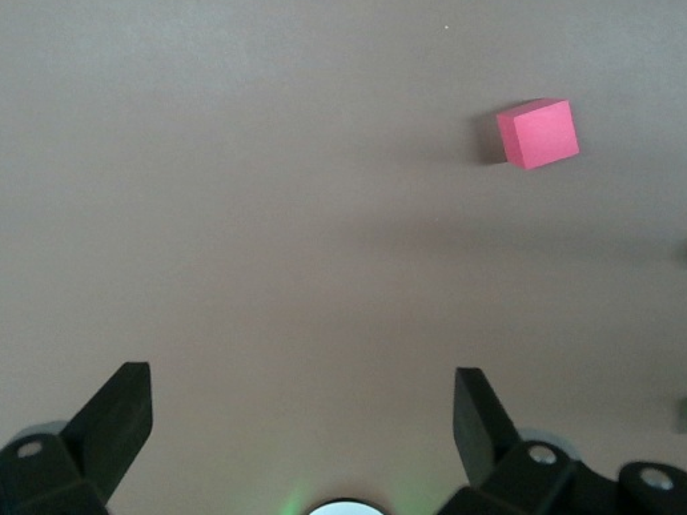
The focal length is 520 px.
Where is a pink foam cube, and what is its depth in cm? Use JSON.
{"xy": [537, 129], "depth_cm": 54.0}
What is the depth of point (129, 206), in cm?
62.2
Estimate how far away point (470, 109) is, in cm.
59.4
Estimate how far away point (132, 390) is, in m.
0.137
